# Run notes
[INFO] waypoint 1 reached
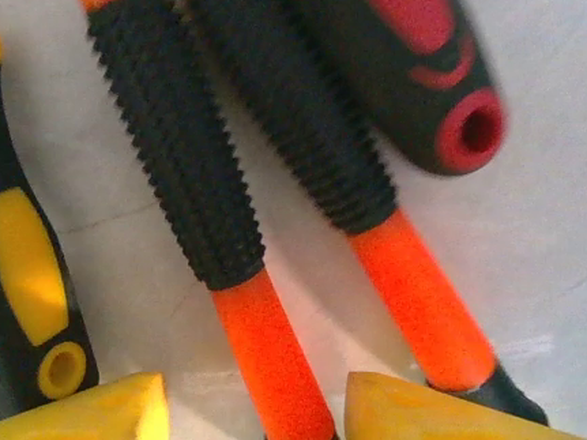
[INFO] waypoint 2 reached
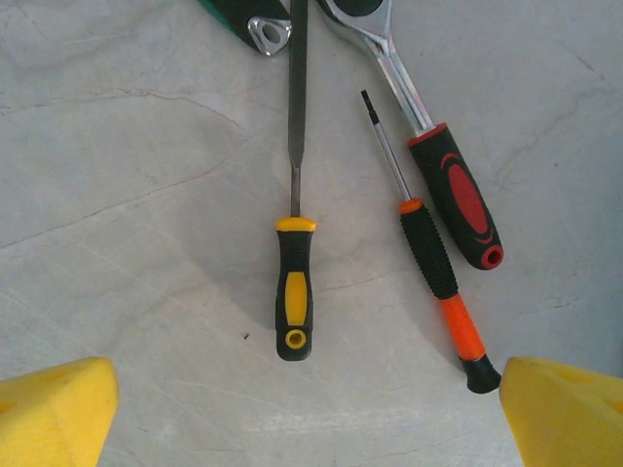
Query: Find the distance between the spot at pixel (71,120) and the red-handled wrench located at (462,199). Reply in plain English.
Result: Around 0.163 m, point to point.
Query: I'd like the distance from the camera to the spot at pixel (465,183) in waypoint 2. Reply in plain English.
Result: Estimated at 0.156 m.
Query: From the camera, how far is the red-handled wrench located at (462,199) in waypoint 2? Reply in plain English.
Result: 0.157 m, roughly.
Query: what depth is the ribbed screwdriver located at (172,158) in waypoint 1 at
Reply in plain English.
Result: Depth: 0.067 m.
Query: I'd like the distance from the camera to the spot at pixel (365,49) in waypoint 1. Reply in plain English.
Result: Around 0.065 m.
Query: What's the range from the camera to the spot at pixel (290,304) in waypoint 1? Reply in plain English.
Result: Estimated at 0.093 m.
